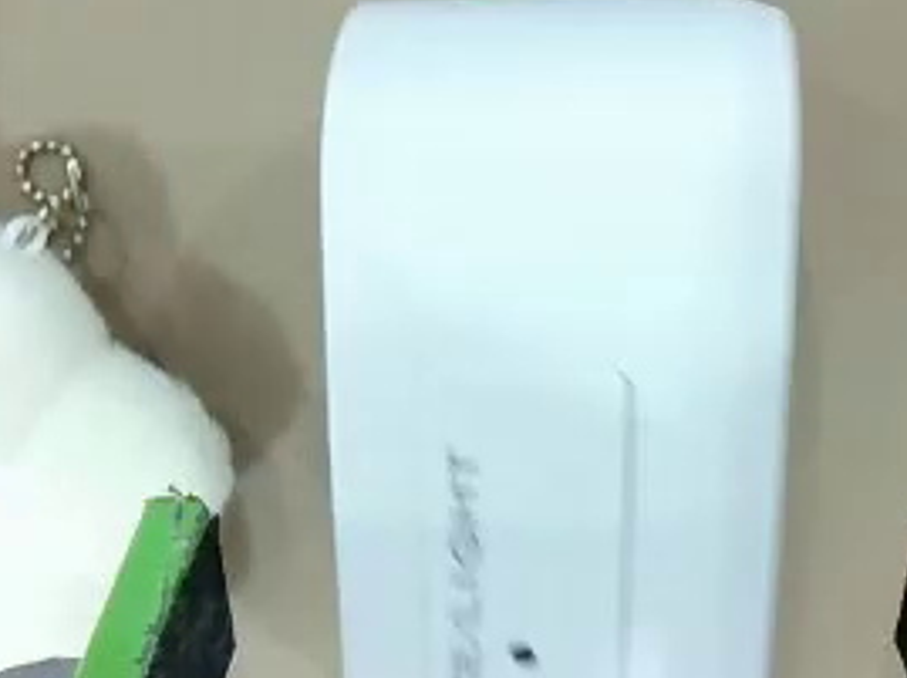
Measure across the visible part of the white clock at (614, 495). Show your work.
Physical span ≈ 4.7 cm
Endpoints: (332, 495), (780, 495)
Apparent span = 780 - 332 = 448 px
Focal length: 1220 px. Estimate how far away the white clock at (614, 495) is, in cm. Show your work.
Depth = focal length * physical span / apparent span = 1220 * 4.7 / 448 = 12.8 cm
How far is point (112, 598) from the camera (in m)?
0.12
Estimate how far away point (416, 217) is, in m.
0.12
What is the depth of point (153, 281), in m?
0.20
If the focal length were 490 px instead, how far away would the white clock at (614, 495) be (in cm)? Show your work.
Depth = focal length * physical span / apparent span = 490 * 4.7 / 448 = 5.1 cm
